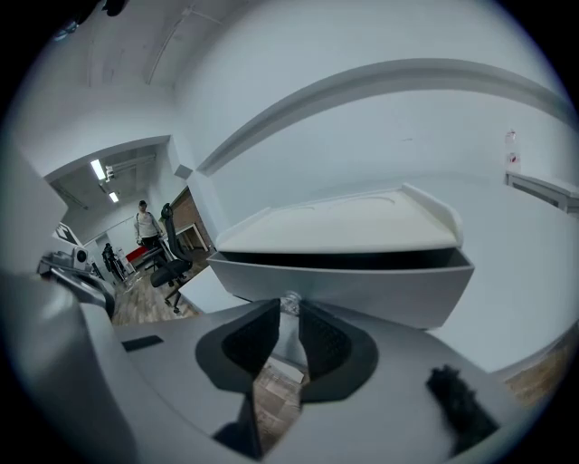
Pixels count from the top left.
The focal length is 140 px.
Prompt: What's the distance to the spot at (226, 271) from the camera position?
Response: 13.8 cm

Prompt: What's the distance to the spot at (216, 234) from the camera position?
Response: 183.4 cm

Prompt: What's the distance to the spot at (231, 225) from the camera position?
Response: 185.7 cm

